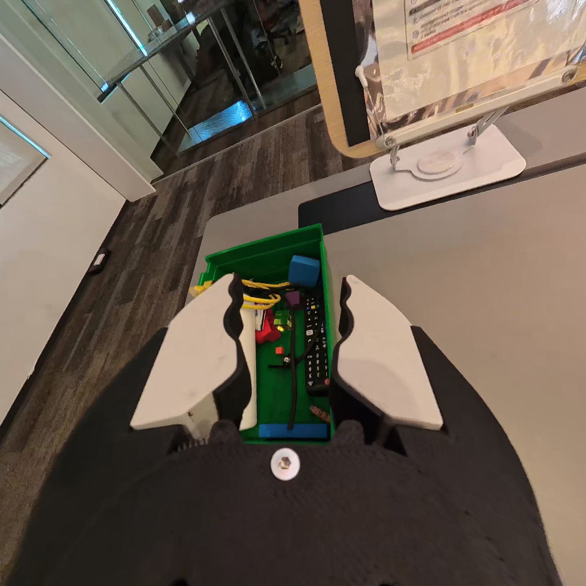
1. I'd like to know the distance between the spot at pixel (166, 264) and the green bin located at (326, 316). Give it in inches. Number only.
81.2
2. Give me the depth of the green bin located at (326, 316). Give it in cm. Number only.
28.6
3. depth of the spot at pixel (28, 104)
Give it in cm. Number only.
217.0
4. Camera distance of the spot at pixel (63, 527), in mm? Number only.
44
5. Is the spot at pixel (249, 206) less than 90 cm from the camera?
Yep
